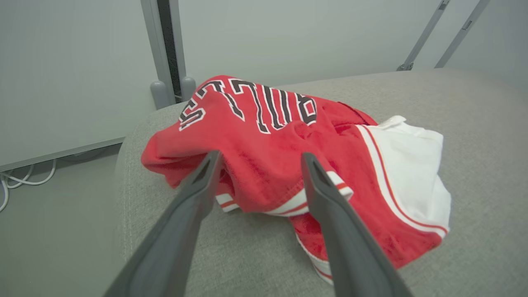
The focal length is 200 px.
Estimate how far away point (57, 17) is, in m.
0.354
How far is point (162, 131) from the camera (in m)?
0.154
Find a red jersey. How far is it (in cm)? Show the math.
Pixel: (281, 136)
Edges: (194, 92), (440, 242)
Apparent span = √((440 - 194)² + (242 - 92)²) = 288 px
Physical span ≈ 22.3 cm
Depth = focal length × physical span / apparent span = 200 × 22.3 / 288 = 15.5 cm
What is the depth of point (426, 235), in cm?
14.3
